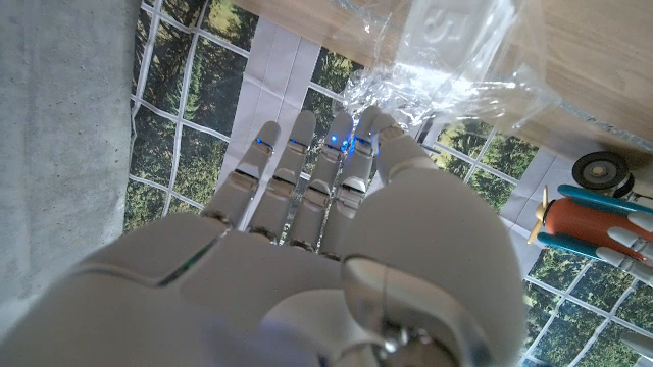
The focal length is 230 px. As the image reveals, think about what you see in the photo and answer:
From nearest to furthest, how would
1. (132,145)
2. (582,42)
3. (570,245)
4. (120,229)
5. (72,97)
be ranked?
(582,42)
(570,245)
(72,97)
(132,145)
(120,229)

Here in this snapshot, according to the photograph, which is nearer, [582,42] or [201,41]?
[582,42]

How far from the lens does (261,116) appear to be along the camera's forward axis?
1.884ft

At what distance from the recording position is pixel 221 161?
614 millimetres

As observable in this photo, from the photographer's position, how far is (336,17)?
32.6 centimetres

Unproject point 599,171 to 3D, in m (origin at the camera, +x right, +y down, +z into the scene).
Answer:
(0.437, -0.029, 0.368)

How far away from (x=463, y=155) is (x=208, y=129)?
64.9cm

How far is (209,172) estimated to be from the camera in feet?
2.051

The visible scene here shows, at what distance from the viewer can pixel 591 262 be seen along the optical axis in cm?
59.4

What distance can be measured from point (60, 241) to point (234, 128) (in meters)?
0.553

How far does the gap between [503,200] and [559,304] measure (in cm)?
33.3

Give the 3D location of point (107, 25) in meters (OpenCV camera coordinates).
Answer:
(-0.515, -0.353, 0.523)

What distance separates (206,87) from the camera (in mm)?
557

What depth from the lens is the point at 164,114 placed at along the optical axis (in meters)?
0.573

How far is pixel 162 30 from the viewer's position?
545 millimetres

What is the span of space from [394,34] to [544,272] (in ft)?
2.304

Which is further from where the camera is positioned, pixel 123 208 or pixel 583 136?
pixel 123 208

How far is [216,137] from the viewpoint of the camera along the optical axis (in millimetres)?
599

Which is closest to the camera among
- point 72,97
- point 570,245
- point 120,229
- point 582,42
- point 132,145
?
point 582,42

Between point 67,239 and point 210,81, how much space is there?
22.68 inches

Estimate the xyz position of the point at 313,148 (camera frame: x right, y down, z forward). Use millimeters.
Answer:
(-43, -102, 581)

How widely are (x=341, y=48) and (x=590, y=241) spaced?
546 mm
